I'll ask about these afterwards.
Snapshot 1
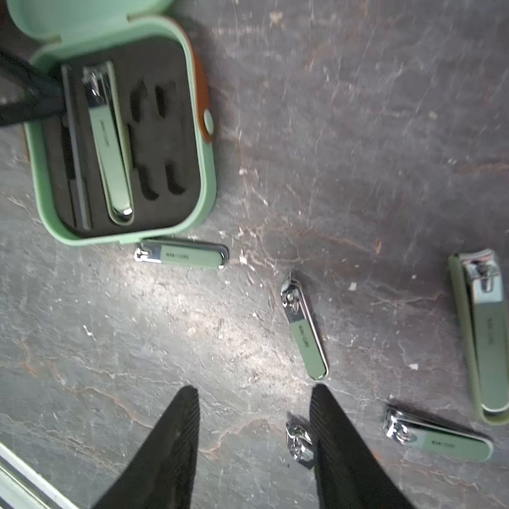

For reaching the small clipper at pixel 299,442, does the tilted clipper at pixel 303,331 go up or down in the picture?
down
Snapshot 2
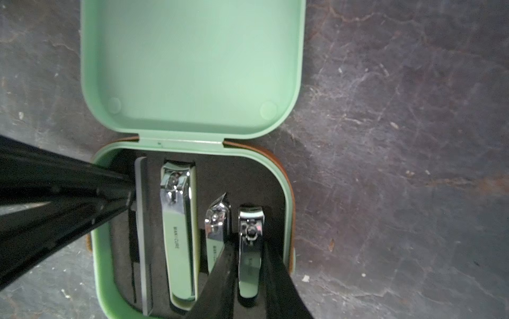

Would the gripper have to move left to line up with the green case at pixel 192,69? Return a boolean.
true
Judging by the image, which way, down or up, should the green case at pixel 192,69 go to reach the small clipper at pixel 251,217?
down
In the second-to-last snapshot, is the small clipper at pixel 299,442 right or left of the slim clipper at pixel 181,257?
right
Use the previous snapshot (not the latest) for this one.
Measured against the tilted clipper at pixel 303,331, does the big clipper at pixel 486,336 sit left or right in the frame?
right
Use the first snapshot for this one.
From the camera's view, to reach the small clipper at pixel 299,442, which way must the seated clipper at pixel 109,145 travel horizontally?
right
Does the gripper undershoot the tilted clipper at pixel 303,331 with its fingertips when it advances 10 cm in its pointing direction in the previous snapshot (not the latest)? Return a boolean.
false
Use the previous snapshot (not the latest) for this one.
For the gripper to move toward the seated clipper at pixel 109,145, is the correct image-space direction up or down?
up
